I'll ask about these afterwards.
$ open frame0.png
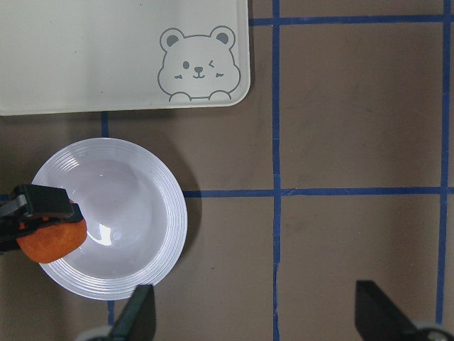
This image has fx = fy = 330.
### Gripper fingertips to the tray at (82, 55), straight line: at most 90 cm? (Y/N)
Y.

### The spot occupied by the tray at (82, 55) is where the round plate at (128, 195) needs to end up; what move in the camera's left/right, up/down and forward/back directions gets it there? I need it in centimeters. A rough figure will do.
Left 6 cm; up 20 cm; back 1 cm.

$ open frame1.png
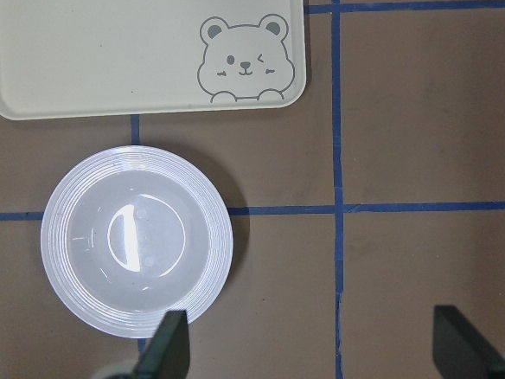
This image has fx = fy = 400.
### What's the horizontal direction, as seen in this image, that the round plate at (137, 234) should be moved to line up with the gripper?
Right.

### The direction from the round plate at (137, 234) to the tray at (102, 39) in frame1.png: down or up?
Up.

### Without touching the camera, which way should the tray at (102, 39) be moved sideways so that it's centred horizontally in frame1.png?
Right.

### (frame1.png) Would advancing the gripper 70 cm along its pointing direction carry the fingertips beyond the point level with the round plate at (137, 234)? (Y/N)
Y.

